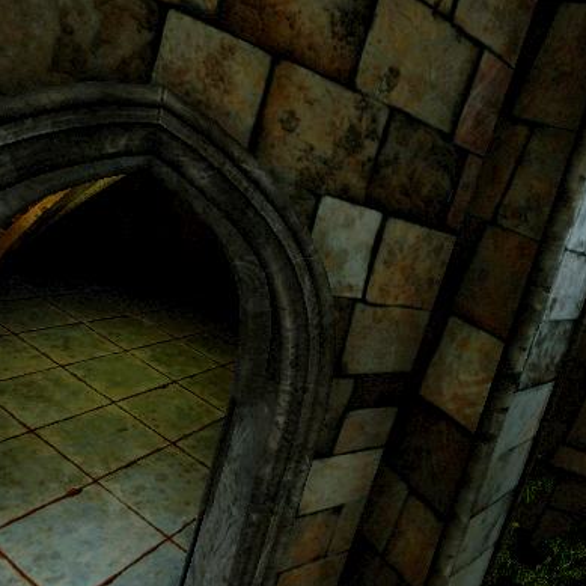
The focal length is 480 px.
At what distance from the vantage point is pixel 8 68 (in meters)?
1.70

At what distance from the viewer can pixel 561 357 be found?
275 cm

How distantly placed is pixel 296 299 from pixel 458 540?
1600 millimetres

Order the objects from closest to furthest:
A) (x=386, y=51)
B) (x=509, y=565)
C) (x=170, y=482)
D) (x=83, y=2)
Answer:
(x=83, y=2)
(x=386, y=51)
(x=509, y=565)
(x=170, y=482)

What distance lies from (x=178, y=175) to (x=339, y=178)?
26.2 inches

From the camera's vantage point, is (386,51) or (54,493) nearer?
(386,51)

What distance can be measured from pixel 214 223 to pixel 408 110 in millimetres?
1006

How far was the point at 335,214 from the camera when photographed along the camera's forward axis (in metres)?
2.19

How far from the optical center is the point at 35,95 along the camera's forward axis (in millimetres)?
1656

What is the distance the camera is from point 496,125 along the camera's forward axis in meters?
2.49

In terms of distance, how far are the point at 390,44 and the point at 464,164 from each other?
2.45ft

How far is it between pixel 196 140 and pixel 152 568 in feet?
14.0

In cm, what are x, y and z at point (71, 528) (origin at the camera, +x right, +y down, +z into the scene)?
(-212, 230, 479)

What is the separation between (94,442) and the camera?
19.8ft

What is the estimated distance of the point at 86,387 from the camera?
23.2 feet

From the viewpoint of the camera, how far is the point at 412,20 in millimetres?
2063

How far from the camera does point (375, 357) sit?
8.59ft

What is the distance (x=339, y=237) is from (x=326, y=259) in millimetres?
121

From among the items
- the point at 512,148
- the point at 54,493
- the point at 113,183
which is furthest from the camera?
the point at 113,183

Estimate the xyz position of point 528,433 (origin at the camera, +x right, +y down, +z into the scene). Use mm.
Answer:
(1459, 869, 2767)

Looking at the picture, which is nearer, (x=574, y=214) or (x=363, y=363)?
(x=574, y=214)

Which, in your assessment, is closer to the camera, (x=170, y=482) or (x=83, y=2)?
(x=83, y=2)

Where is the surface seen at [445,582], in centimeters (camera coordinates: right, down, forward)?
(86, 163, 250)
